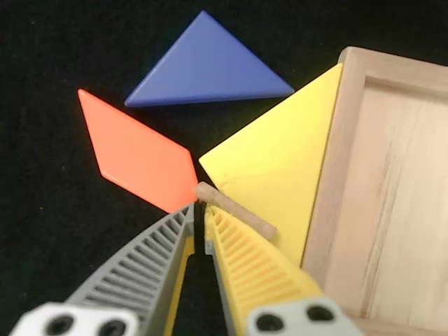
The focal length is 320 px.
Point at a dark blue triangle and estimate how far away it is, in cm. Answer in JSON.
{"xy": [206, 66], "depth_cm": 12.8}
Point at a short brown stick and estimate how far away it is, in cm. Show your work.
Pixel: (238, 210)
Edges: (195, 187), (276, 237)
Size in the image = sqrt((276 - 195)**2 + (237 - 187)**2) = 95 px
True size ~ 4.0 cm
Depth = focal length * true size / size in the image = 320 * 4.0 / 95 = 13.5 cm
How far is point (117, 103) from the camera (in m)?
0.14
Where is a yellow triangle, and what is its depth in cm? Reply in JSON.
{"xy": [280, 143], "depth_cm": 13.7}
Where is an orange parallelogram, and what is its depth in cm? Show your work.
Pixel: (136, 154)
Edges: (114, 183), (147, 126)
Size in the image = sqrt((147 - 114)**2 + (183 - 126)**2) = 66 px
True size ~ 2.6 cm
Depth = focal length * true size / size in the image = 320 * 2.6 / 66 = 12.6 cm
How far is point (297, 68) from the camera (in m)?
0.14
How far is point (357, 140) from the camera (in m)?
0.14
